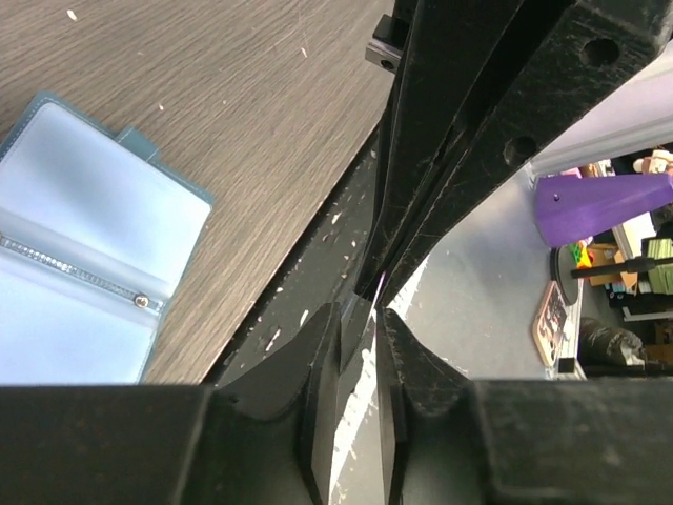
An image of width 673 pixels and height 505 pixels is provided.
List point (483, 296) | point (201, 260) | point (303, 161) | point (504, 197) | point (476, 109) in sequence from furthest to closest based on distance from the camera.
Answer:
point (504, 197) > point (483, 296) > point (303, 161) > point (201, 260) > point (476, 109)

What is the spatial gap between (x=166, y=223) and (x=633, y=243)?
4.549 feet

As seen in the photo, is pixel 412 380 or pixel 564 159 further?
pixel 564 159

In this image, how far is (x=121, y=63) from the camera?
0.27 meters

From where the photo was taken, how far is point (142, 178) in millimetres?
248

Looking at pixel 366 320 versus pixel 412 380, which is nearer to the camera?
pixel 412 380

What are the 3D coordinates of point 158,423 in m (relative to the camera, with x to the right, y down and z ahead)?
(-0.013, 0.012, 0.033)

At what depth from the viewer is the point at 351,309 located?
1.238ft

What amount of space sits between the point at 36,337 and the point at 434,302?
35.9 cm

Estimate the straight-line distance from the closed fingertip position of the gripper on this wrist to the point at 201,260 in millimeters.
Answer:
164

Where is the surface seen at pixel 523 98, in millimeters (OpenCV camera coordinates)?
(47, -39, 111)

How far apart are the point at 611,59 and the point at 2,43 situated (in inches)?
10.43

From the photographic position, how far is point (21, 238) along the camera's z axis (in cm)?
21.1

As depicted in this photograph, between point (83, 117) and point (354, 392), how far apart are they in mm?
263

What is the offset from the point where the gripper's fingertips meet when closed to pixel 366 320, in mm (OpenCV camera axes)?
(20, 39, 238)

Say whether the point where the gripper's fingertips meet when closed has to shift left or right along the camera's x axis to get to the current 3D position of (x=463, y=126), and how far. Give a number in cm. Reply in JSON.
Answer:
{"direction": "right", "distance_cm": 3.0}

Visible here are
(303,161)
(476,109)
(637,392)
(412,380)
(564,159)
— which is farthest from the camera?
(564,159)

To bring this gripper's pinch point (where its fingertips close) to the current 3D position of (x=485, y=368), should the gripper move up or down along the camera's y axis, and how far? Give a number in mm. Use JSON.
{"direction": "down", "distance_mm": 121}

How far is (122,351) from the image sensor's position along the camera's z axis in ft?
0.76

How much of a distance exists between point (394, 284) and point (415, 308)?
0.974 ft

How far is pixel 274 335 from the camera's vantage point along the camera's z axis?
1.043ft

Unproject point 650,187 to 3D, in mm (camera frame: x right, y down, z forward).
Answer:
(485, -100, 670)

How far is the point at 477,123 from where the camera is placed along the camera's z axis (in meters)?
0.12

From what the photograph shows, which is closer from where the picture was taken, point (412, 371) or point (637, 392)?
point (637, 392)

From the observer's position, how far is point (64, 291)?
220 mm

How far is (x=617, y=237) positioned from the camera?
4.148 ft

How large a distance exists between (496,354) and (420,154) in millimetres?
495
